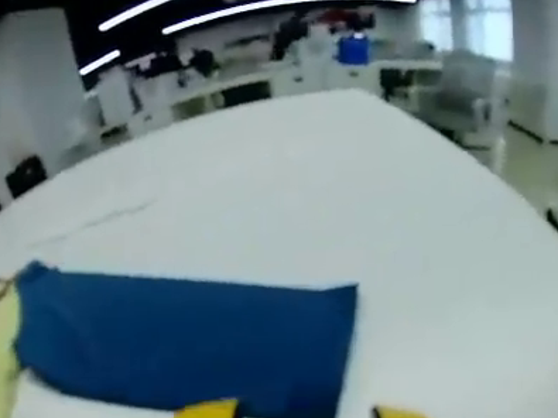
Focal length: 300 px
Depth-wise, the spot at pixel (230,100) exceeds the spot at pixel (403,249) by 295.1 cm.
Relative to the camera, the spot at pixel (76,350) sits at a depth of 17.6 cm.
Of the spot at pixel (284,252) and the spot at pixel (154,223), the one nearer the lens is the spot at pixel (284,252).
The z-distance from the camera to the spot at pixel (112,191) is 49.7 cm.
